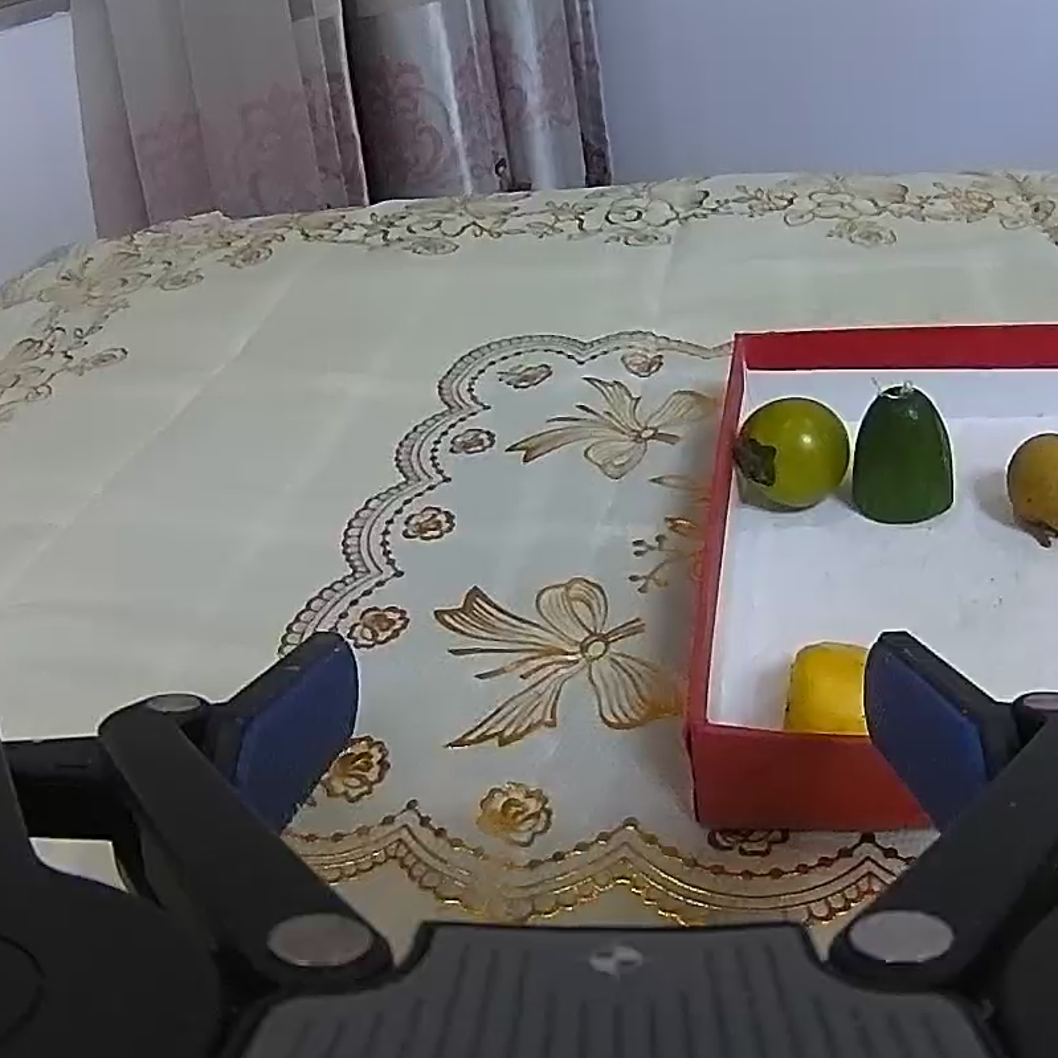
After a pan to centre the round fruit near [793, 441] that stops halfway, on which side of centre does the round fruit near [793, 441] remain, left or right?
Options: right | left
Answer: right
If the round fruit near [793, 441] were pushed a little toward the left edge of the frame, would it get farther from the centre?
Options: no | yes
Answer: no
